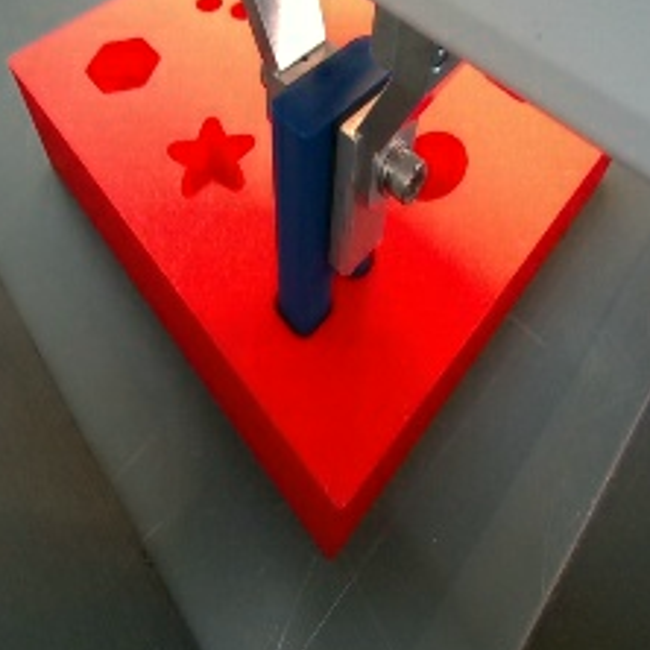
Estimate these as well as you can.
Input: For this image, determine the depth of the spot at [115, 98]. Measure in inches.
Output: Close to 8.2 in.
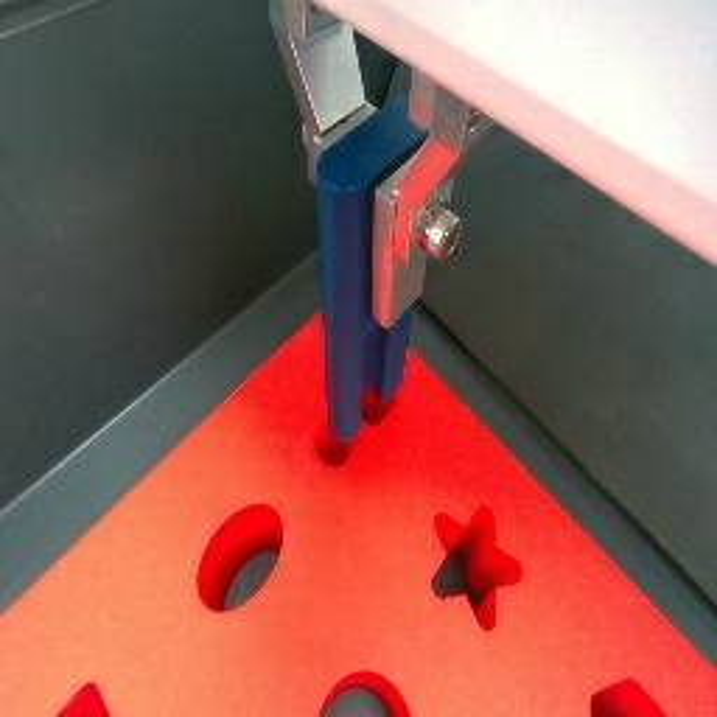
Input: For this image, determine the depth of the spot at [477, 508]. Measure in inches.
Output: Close to 7.4 in.
